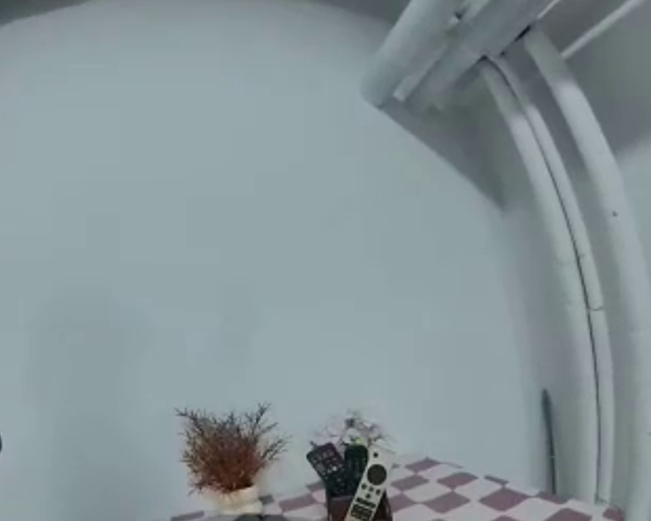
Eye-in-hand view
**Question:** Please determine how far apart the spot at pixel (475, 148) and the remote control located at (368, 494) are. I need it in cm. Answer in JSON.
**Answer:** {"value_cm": 149.1}

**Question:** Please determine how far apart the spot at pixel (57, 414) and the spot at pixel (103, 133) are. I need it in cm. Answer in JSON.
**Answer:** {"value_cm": 80.3}

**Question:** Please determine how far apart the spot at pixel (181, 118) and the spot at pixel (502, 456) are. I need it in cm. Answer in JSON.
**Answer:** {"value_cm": 159.8}

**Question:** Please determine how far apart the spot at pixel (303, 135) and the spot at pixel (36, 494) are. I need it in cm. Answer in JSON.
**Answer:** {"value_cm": 129.8}

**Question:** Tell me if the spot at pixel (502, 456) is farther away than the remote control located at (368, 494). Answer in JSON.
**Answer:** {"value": true}

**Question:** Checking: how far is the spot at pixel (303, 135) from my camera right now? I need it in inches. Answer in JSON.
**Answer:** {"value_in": 42.5}

